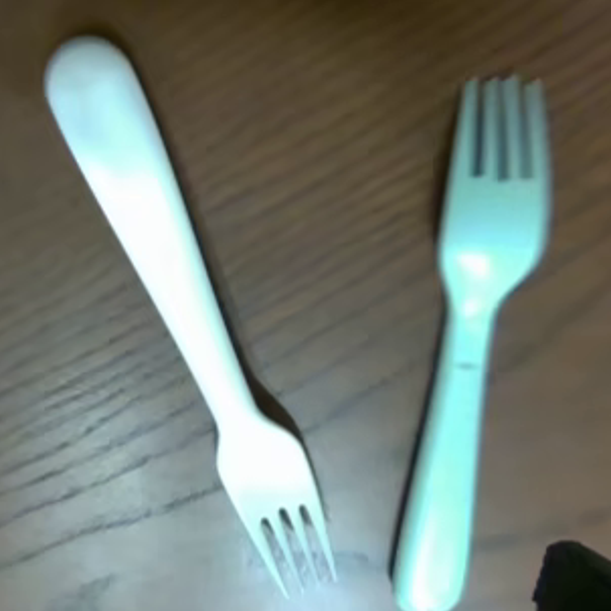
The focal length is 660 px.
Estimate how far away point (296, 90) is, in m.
0.162
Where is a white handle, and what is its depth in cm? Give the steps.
Location: (98, 98)
Opposite edges: (71, 40), (234, 413)
Size in pixels = sqrt((234 - 71)^2 + (413 - 40)^2) = 407 px
Actual size ≈ 10.3 cm
Depth = focal length * actual size / size in pixels = 660 * 10.3 / 407 = 16.7 cm
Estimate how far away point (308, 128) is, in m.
0.165
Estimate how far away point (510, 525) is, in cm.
20.3
